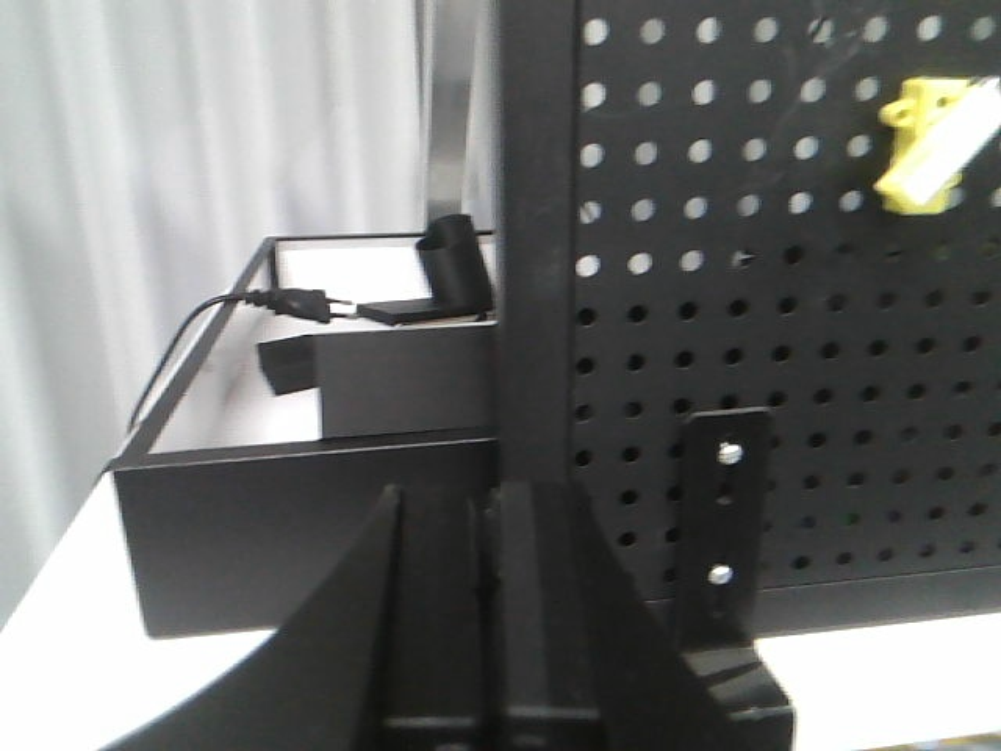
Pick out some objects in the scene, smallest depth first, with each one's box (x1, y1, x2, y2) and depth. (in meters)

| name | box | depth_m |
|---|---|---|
| black metal bracket | [109, 483, 791, 751] | 0.083 |
| yellow plastic clip | [874, 78, 1001, 214] | 0.213 |
| black metal pegboard | [566, 0, 1001, 599] | 0.232 |
| black metal bracket | [673, 408, 795, 743] | 0.254 |
| black box | [109, 238, 497, 637] | 0.279 |
| black cable | [128, 288, 350, 430] | 0.470 |
| black cylindrical object | [416, 214, 493, 313] | 0.618 |

